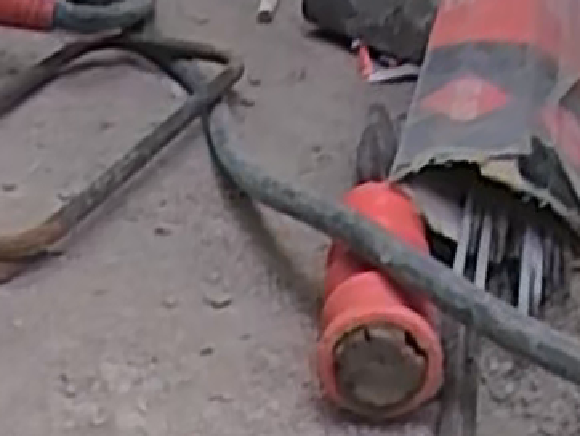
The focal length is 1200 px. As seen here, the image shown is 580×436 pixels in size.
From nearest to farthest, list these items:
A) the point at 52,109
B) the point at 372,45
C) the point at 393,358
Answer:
the point at 393,358, the point at 52,109, the point at 372,45

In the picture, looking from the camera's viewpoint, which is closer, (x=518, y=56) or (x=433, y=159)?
(x=433, y=159)

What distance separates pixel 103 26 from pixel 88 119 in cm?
7.0

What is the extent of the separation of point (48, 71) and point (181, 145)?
87mm

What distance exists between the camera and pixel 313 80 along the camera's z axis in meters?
0.58

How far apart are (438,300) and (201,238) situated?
0.401ft

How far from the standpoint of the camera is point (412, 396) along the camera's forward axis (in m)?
0.33

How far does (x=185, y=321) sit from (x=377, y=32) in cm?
26.2

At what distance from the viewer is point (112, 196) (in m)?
0.44

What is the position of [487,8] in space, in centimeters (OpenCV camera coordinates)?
(8.2, -8.7, 50.2)

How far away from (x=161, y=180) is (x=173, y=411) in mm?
140

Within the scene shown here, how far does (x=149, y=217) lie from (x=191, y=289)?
5.2 centimetres

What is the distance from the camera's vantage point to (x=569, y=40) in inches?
19.39

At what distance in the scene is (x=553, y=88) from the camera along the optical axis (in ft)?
1.47

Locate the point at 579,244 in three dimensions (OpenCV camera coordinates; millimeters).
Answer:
(95, 9, 401)

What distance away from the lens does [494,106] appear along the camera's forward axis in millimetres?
426

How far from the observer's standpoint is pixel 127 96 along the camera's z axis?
53.2 centimetres

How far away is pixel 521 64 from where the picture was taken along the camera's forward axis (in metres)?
0.46

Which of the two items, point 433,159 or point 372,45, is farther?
point 372,45

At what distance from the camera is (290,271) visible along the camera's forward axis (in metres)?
0.41

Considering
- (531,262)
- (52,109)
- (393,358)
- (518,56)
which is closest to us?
(393,358)

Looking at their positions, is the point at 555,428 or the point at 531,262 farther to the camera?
the point at 531,262

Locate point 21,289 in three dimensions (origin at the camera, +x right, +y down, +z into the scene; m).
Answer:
(-0.086, 0.023, 0.383)
